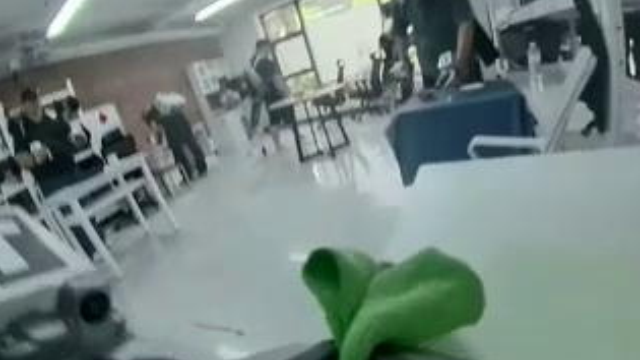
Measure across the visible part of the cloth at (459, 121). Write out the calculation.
Physical span ≈ 70.2 cm
Edges: (392, 149), (522, 97)
Span in pixels = √((522 − 392)² + (149 − 97)²) = 140 px
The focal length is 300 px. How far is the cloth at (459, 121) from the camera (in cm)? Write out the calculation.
Distance = focal length × physical span / span in pixels = 300 × 70.2 / 140 = 150.4 cm
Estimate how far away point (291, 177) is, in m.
3.347
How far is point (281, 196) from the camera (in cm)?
294.3
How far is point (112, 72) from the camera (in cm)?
382.9
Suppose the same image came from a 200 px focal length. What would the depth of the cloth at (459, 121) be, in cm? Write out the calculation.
Distance = focal length × physical span / span in pixels = 200 × 70.2 / 140 = 100.3 cm
